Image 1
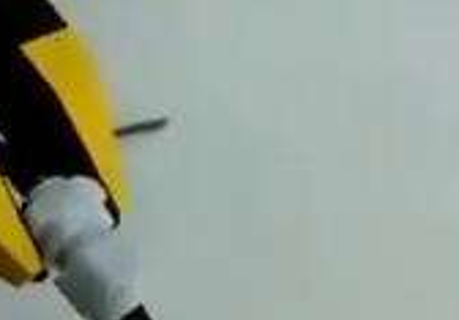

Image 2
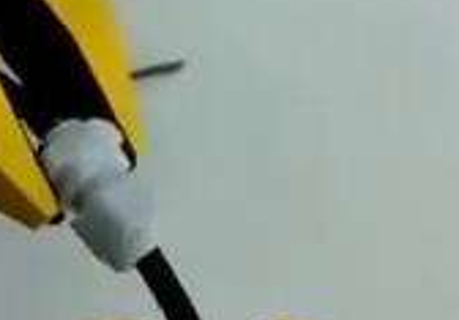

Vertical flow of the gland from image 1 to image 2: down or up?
up
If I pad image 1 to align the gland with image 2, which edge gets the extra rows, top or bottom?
bottom
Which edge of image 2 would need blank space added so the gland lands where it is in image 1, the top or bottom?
top
